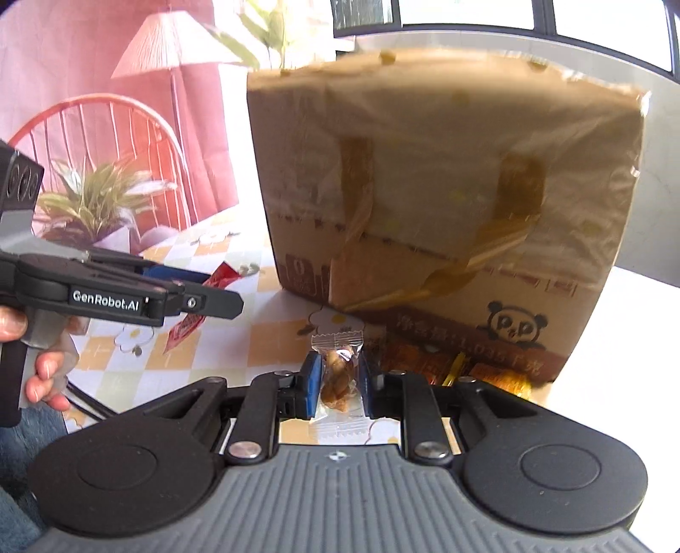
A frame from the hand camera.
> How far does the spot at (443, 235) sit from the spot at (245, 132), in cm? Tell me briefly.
The spot at (443, 235) lies at a distance from the spot at (245, 132) of about 57.5 centimeters.
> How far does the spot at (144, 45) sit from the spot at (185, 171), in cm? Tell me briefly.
The spot at (144, 45) lies at a distance from the spot at (185, 171) of about 26.9 centimeters.
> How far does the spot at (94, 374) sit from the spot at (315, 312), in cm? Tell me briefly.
The spot at (94, 374) lies at a distance from the spot at (315, 312) of about 25.4 centimeters.
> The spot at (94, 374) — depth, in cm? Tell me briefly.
Relative to the camera, the spot at (94, 374) sits at a depth of 25.4 centimeters.
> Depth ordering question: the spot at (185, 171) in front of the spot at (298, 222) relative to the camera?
No.
